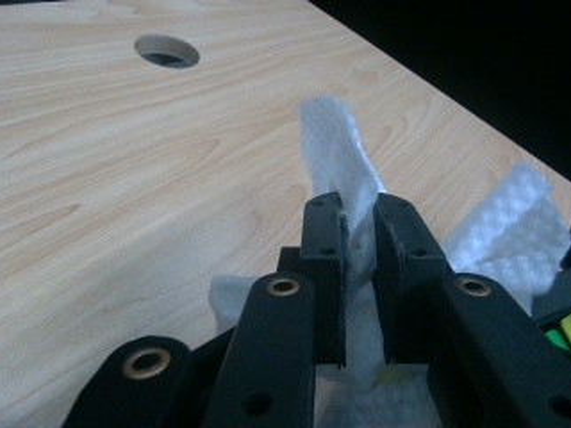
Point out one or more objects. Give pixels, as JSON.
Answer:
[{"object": "wipe", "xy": [334, 152]}]

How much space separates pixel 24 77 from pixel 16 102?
1.00 inches

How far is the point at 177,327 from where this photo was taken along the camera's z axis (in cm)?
18.0

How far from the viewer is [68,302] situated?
17.4cm

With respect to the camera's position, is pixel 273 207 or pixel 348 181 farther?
pixel 273 207

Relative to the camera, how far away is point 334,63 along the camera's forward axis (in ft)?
1.311

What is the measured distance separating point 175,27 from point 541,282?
363mm

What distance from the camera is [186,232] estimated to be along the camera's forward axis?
0.702ft

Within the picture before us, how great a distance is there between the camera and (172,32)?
34.4 centimetres

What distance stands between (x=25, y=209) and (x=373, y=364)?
187mm

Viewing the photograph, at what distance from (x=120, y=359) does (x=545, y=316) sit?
7.8 cm

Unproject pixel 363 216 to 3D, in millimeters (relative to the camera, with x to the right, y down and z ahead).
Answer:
(20, 1, 100)

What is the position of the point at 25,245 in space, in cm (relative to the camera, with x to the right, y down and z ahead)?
(-11.8, 1.4, 18.6)

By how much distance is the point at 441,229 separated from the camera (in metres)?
0.275

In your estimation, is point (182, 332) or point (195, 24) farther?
point (195, 24)

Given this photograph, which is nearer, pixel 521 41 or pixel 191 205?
pixel 191 205

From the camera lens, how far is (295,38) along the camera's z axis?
16.23 inches

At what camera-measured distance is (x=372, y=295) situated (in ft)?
0.305
